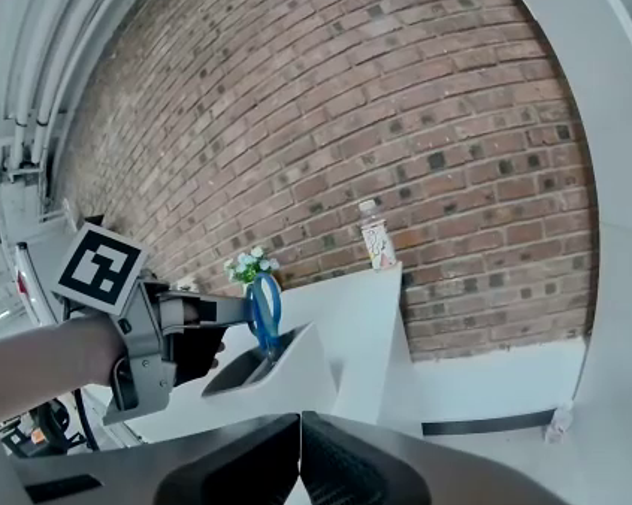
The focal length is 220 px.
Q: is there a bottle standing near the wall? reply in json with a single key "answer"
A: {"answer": "yes"}
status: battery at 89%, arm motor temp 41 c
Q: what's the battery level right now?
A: 89%
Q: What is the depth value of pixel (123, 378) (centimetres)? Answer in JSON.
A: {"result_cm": 12.7}
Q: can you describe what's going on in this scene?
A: a wide, distorted view shows someone's arm on the left with a gripper device that has a black and white square marker on it. there's a white surface with a bottle, some flowers and a blue-handled tool by a slot or container. a brick wall fills the background, and dark gripper jaws poke in at the bottom.
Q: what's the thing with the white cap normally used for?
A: holding a drink
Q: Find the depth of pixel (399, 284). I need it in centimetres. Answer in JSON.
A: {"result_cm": 44.7}
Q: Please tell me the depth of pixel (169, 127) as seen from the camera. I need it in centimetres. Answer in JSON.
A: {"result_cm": 81.4}
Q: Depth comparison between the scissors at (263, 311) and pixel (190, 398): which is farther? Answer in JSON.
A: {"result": "pixel (190, 398)"}
